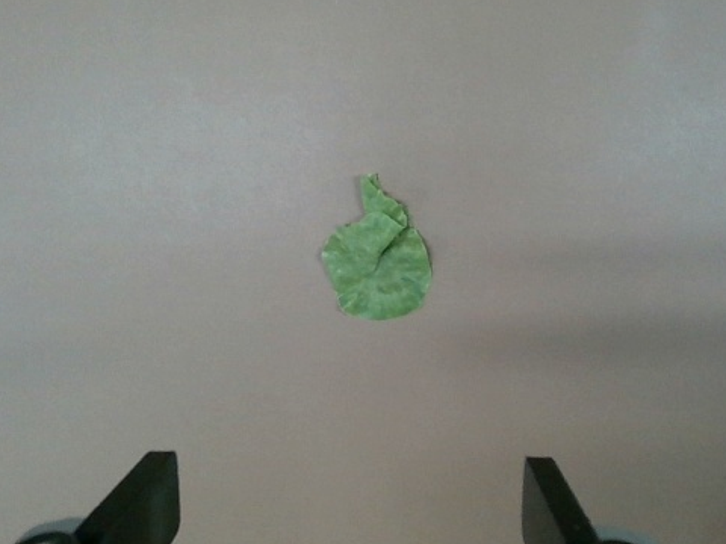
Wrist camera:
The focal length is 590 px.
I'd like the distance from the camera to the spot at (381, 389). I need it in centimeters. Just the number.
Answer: 61.4
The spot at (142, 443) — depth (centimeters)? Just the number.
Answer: 63.8
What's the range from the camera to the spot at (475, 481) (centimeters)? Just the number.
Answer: 62.0
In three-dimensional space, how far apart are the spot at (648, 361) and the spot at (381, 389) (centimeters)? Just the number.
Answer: 27.7
